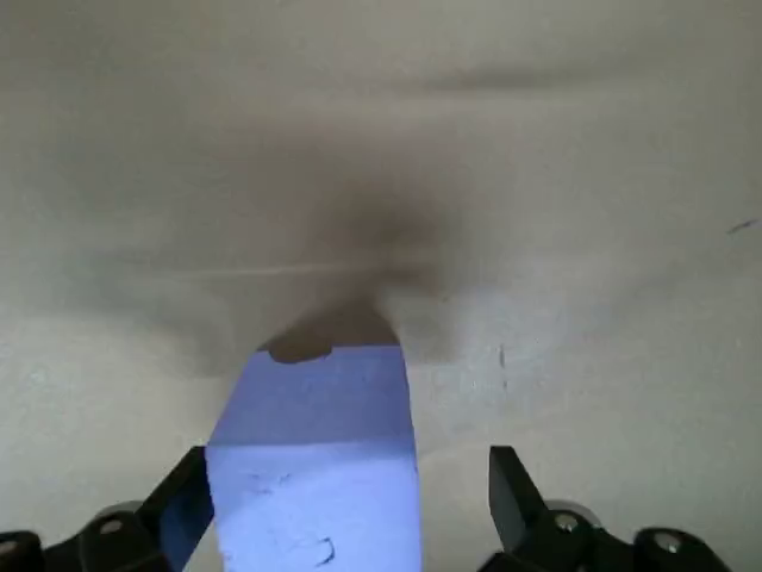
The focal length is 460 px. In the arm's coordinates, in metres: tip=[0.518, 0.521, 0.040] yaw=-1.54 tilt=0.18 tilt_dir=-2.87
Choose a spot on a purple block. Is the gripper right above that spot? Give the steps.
Purple block: pixel (316, 465)
Going straight down, the gripper lands at: (357, 449)
Error right in the picture ≈ -0.009 m
Error up in the picture ≈ 0.017 m, after correcting for the viewing angle (in raw pixels, the point is below the landing spot)
Picture right, in the arm's axes = (cos(yaw), sin(yaw)) = (cos(-1.54), sin(-1.54)) = (0.031, -1.000)
Picture up, in the arm's axes = (-sin(yaw), cos(yaw)) = (1.000, 0.031)
Move = error right * picture right + error up * picture up = -0.009 * (0.031, -1.000) + 0.017 * (1.000, 0.031) = (0.017, 0.010) m
New position = tip + move = (0.518, 0.521) + (0.017, 0.010) = (0.535, 0.531) m
Length of the move = sqrt(0.017^2 + 0.010^2) = 0.01972 m
Lined up (within 0.02 m)? 0.01972 < 0.02, so yes
